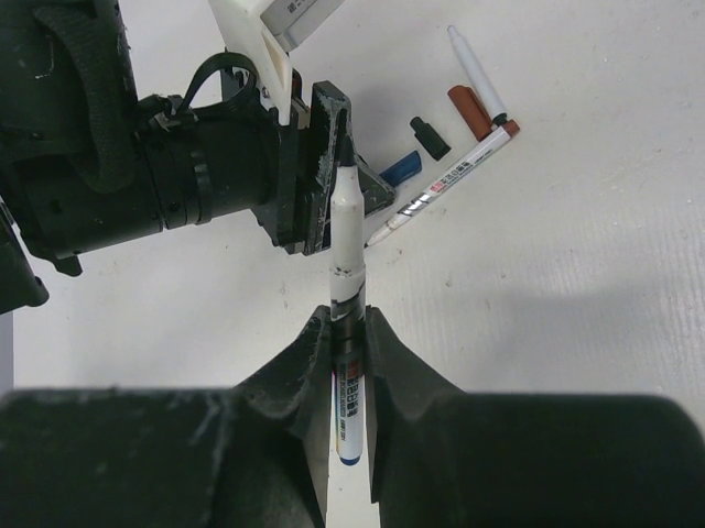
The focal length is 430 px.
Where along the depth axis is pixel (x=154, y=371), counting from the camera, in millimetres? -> 459
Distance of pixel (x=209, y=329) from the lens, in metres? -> 0.415
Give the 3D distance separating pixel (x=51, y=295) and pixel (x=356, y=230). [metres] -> 0.644
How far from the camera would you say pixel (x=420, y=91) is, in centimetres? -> 31.0
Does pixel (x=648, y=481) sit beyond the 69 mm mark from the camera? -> No
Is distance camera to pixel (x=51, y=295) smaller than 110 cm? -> Yes
